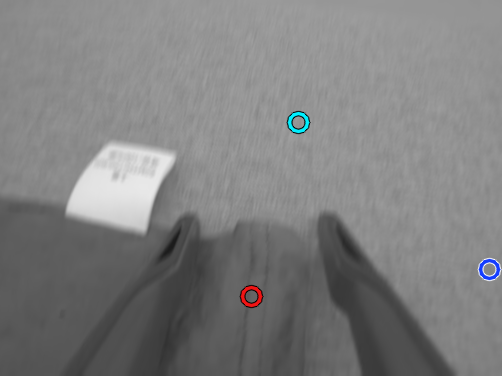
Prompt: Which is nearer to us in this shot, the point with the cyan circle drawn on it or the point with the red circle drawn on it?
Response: The point with the red circle drawn on it.

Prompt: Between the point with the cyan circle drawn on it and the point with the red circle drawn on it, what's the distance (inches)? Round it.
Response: Roughly 3 inches.

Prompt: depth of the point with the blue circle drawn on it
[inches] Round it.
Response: Roughly 4 inches.

